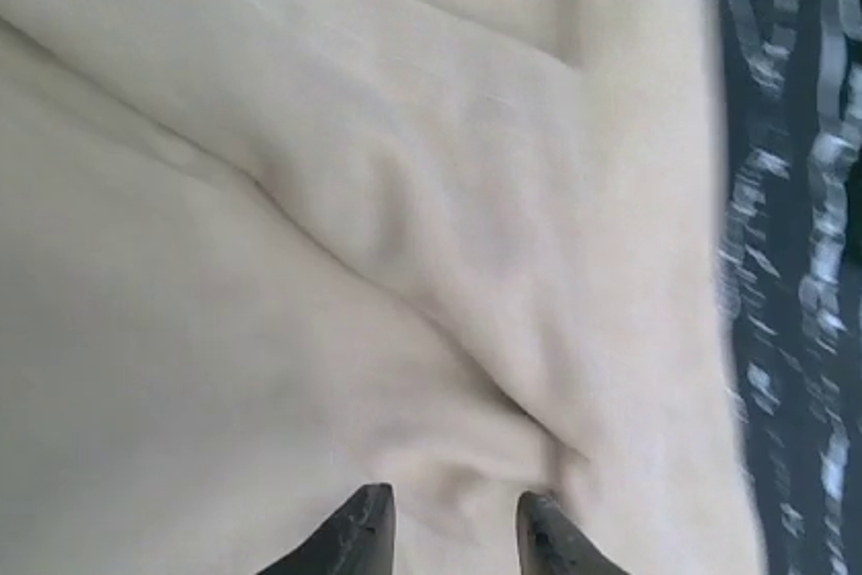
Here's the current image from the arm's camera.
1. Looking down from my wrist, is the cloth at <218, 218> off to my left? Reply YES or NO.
YES
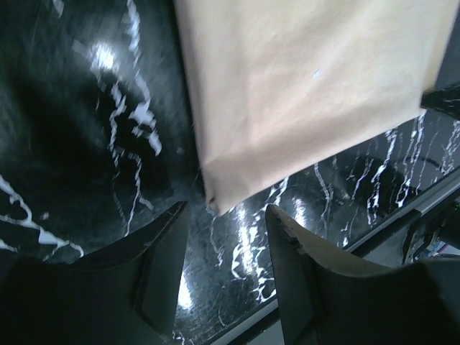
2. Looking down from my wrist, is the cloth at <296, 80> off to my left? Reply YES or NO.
NO
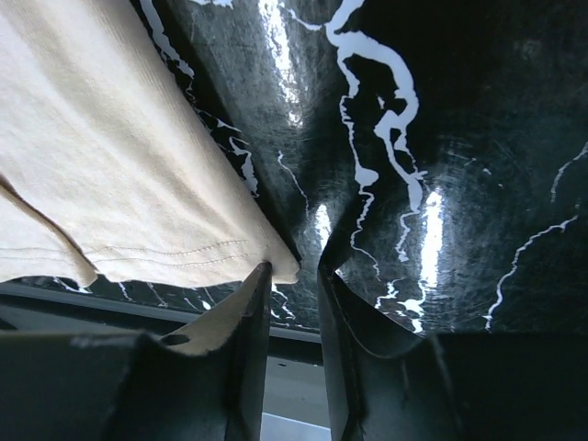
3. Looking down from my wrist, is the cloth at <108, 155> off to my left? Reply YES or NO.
YES
